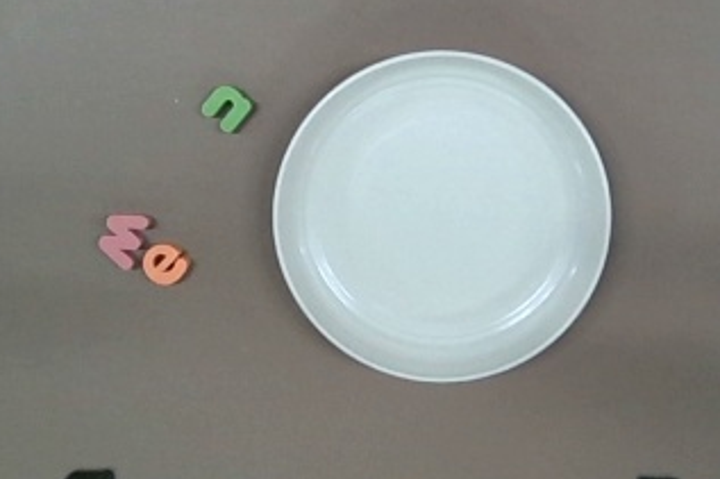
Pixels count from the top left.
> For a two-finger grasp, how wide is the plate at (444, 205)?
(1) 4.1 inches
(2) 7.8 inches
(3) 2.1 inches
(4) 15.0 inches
(2)
